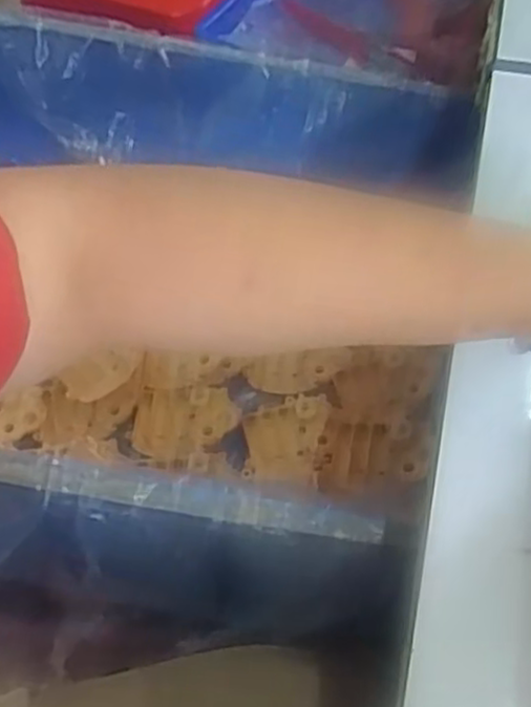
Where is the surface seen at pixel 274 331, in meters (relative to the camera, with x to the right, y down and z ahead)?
(0.004, -0.007, 0.299)

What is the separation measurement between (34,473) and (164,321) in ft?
0.641

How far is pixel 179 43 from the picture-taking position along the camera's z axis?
66.8cm

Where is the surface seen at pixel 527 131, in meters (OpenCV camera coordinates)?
(0.175, -0.145, 0.516)

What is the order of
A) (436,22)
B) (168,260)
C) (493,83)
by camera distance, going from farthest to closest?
(436,22) → (493,83) → (168,260)

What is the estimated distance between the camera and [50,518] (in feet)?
1.503

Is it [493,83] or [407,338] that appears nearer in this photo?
[407,338]

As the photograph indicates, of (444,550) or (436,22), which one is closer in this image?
(444,550)

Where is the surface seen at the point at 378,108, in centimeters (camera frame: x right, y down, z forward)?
(9.5, -19.9, 65.1)

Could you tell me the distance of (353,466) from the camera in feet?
2.241

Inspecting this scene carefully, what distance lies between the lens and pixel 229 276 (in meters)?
0.282

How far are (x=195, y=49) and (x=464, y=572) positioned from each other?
494 mm

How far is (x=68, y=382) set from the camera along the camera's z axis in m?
0.726

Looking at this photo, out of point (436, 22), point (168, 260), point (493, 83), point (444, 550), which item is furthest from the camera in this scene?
point (436, 22)

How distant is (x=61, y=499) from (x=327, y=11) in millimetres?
808

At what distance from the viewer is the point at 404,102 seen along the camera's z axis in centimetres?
64.4

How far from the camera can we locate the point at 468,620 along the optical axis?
34.2 cm

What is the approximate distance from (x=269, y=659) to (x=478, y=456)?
0.206 m

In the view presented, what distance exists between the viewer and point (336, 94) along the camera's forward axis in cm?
65.7

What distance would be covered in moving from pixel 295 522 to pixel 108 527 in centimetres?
11.3

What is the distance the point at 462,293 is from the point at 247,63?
0.442 m

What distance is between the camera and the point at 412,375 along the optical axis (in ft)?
2.351

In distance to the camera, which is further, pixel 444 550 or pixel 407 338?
pixel 444 550
